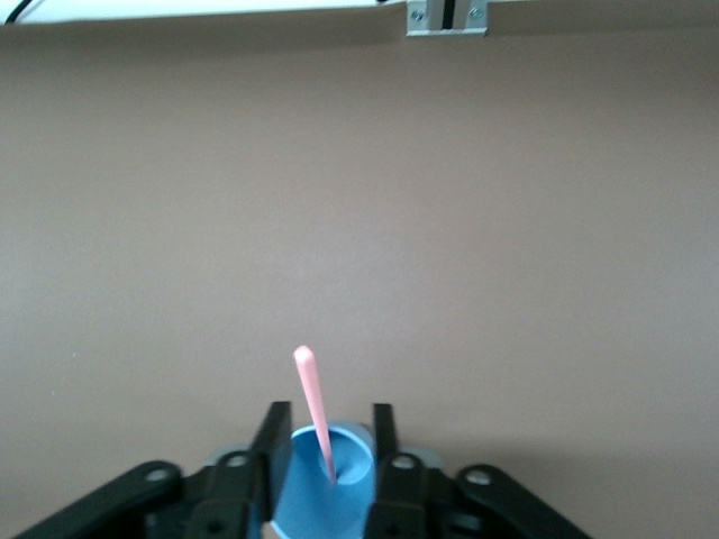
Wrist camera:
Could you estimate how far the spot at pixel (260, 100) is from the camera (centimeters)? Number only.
45.2
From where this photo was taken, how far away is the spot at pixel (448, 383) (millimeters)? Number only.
380
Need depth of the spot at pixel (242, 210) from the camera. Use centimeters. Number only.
43.1
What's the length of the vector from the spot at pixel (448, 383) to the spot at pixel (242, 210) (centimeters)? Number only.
25.6
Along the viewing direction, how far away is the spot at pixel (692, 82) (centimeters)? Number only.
40.7
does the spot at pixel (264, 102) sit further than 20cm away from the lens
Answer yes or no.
Yes.
